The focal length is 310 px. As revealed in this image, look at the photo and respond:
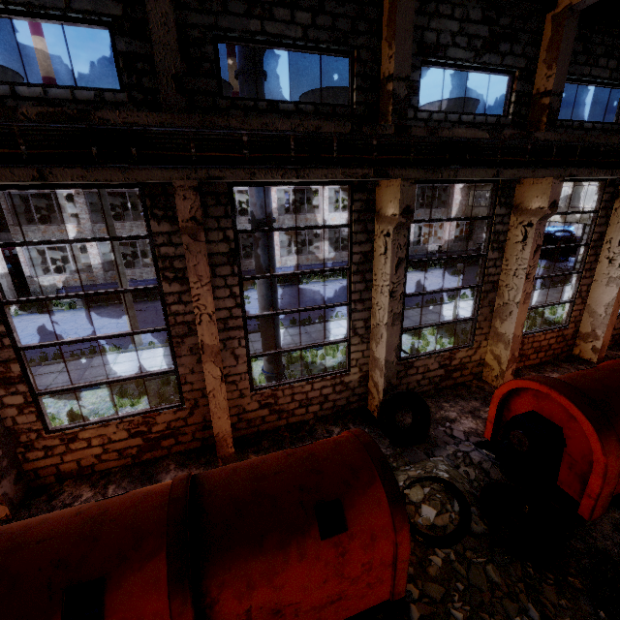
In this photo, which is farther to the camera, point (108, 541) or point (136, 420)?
point (136, 420)

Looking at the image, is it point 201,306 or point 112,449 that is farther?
point 112,449

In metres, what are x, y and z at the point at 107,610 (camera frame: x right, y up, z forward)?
(-2.30, -3.41, 3.51)

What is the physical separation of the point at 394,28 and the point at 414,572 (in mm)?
10100

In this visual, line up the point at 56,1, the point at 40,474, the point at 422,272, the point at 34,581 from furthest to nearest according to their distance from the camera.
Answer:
the point at 422,272
the point at 40,474
the point at 56,1
the point at 34,581

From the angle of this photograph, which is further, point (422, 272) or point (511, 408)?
point (422, 272)

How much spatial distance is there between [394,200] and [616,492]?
304 inches

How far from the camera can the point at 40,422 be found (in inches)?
265

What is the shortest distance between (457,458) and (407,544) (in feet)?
12.0

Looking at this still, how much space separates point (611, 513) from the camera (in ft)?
20.5

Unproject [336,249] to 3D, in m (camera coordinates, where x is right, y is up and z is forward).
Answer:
(3.04, 6.91, 35.38)

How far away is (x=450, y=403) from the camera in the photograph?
963 cm

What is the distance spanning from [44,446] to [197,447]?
3.26 m

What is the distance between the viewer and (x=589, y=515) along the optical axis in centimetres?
596

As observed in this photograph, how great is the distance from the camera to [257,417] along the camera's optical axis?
27.7ft

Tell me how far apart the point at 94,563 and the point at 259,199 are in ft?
23.4

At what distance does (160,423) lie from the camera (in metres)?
7.62

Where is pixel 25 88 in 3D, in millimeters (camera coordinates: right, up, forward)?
(-4665, 3632, 5086)

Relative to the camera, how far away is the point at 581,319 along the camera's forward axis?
11711mm

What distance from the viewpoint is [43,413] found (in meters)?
6.72

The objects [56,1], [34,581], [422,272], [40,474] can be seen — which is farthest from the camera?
[422,272]

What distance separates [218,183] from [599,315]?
13507 mm

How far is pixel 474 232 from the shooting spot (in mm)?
33094
